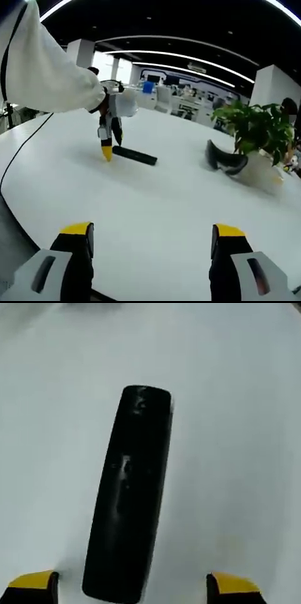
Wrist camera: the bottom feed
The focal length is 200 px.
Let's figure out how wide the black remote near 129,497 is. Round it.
around 0.04 m
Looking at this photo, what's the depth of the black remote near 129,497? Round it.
around 0.13 m
